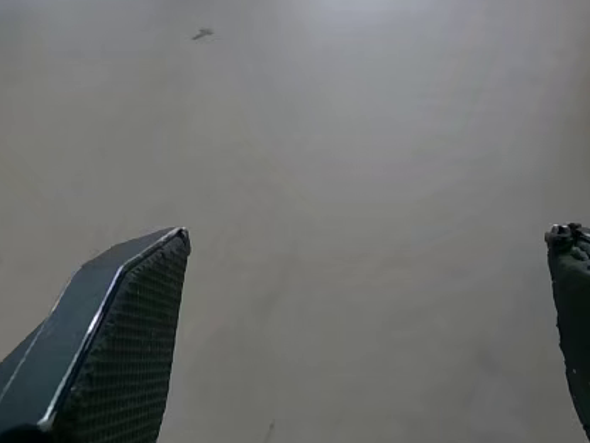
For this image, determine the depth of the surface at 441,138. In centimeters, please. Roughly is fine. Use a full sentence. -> Along the camera's viewing axis, the surface at 441,138 is 16 centimeters out.
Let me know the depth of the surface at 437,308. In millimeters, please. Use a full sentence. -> The distance between the lens and the surface at 437,308 is 123 millimeters.
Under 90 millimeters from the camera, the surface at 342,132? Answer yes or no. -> No.
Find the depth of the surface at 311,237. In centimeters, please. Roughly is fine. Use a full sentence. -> From the viewpoint of this photo, the surface at 311,237 is 14 centimeters away.
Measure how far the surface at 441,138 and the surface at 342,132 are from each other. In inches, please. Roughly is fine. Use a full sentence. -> The surface at 441,138 and the surface at 342,132 sit about 1 inch from each other.
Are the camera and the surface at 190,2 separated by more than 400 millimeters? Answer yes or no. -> No.
